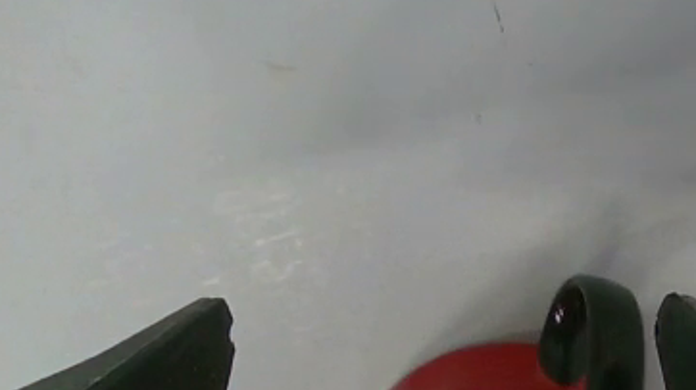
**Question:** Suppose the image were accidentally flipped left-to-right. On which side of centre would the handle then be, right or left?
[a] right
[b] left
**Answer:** b

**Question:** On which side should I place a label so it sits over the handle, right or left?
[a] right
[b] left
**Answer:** a

